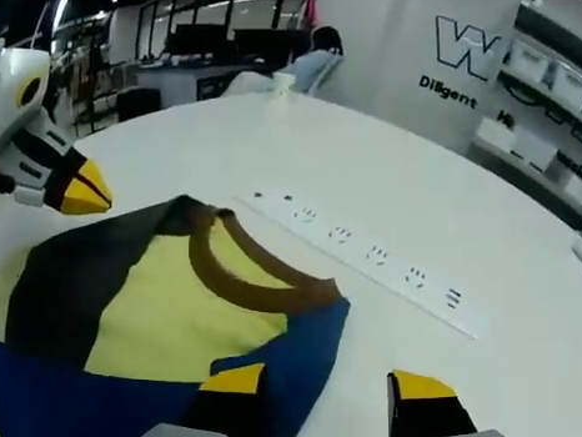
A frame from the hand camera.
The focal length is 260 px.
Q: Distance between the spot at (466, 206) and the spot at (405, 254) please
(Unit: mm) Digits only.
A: 217
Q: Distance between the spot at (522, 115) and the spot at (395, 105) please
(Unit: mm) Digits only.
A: 1150
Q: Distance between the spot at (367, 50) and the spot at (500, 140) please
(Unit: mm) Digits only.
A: 1306
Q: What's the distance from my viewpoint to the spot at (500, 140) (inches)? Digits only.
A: 49.5
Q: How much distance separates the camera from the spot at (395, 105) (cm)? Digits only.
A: 209.5
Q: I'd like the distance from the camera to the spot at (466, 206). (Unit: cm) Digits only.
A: 36.6
